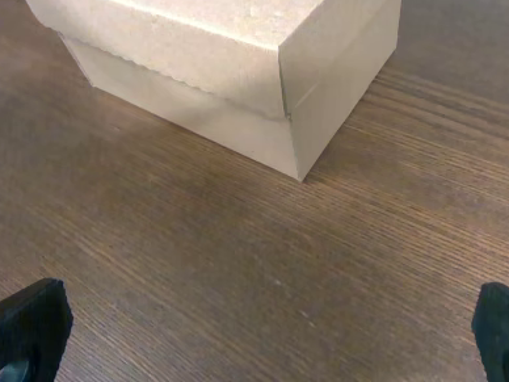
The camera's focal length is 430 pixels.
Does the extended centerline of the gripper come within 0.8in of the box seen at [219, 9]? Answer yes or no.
no
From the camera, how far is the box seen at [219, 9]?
The box seen at [219, 9] sits about 7.6in away.
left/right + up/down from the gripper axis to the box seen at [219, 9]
It's 1.0in left and 1.8in up.
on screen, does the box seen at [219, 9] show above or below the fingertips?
In the photo, the box seen at [219, 9] is above the fingertips.
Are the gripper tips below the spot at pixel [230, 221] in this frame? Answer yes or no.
Yes.
